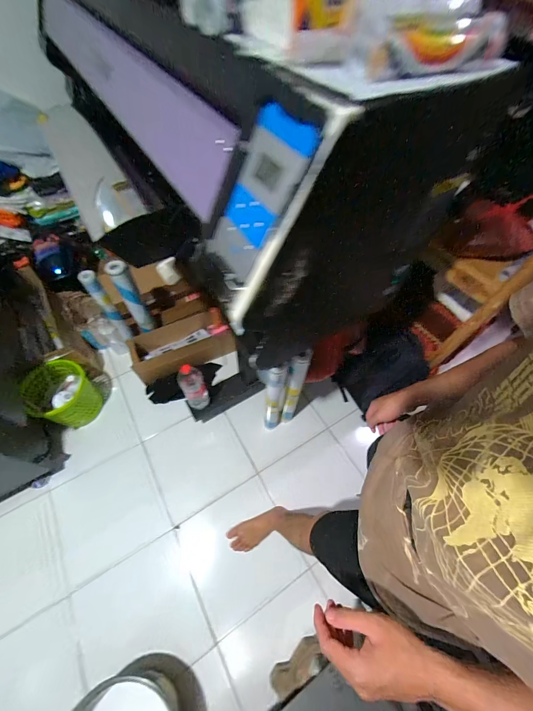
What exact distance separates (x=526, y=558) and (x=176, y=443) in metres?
1.310

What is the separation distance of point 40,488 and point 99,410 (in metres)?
0.362

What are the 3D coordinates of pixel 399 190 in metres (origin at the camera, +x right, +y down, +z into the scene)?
(0.228, -0.282, 0.478)

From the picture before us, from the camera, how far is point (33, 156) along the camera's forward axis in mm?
1095

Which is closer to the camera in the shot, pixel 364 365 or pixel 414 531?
pixel 414 531

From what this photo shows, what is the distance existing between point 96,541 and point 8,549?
306 millimetres

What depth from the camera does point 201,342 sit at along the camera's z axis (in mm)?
1342

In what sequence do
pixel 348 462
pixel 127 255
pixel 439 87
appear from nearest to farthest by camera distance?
pixel 439 87, pixel 127 255, pixel 348 462

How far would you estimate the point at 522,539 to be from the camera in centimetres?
21.4

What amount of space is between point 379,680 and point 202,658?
946 millimetres

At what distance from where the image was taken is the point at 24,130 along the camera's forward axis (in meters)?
1.024

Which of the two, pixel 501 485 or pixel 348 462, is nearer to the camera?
pixel 501 485

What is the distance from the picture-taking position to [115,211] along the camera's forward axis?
1.006 m

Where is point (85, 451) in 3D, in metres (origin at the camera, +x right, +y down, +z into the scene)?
(-0.797, 0.423, 1.227)

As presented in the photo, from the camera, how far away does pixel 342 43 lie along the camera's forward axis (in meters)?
0.341

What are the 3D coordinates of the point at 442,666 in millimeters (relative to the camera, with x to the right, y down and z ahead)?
(192, 339, 305)

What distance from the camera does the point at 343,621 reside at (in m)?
0.359

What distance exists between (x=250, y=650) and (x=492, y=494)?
117.7cm

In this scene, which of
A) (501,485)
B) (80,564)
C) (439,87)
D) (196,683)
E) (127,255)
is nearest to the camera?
(501,485)

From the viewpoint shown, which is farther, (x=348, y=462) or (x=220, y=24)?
(x=348, y=462)

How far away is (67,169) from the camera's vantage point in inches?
35.36

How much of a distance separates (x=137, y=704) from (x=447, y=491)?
3.795ft

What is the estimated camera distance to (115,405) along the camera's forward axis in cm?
134.0
